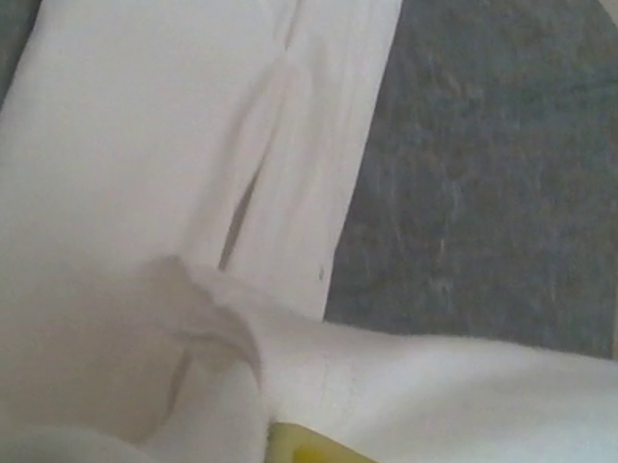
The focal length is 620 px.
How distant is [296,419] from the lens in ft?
0.319

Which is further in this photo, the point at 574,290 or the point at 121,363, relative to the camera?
the point at 574,290

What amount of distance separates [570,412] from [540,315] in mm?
441

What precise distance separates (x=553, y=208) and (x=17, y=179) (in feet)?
1.642

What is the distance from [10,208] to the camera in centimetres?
22.0

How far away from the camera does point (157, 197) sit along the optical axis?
0.885ft

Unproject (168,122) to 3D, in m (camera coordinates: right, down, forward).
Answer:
(-0.065, -0.050, 0.279)

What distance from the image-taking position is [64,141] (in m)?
0.238

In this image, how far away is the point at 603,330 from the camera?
0.682 metres

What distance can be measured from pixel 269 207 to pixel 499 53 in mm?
298

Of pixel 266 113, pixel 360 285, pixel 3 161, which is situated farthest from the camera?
pixel 360 285

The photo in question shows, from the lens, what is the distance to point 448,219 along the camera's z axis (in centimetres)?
45.8

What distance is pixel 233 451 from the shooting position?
76 millimetres

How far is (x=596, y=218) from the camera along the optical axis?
2.217 feet

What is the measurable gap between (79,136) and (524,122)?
0.423 metres

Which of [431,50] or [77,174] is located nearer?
[77,174]

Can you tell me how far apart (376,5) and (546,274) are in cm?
31.0

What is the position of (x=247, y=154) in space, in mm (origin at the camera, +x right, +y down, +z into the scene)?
(-32, -40, 316)

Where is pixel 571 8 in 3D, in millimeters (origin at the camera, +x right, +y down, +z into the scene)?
(258, -221, 641)

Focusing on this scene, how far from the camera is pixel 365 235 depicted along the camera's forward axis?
1.269 feet

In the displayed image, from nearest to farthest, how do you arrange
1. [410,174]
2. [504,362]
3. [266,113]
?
[504,362], [266,113], [410,174]

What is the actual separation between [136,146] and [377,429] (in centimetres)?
19.0

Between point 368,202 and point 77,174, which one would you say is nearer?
point 77,174
